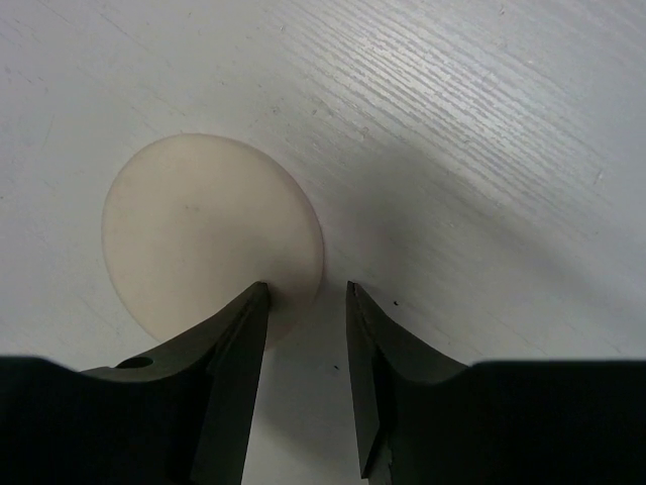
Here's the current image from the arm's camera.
Prompt: How far from the camera would you say the surface at (x=56, y=67) is?
A: 33.6 cm B: 7.2 cm C: 15.5 cm
Response: C

Prompt: Which is closer: the surface at (x=226, y=368), the round cream compact at (x=202, y=237)?
A: the round cream compact at (x=202, y=237) B: the surface at (x=226, y=368)
Response: B

Prompt: Range to the surface at (x=319, y=263)?
A: 29.3 cm B: 15.1 cm C: 57.0 cm D: 110.6 cm
Response: B

Prompt: Distance of the surface at (x=7, y=143) from camera < 7 cm?
A: No B: Yes
Response: A

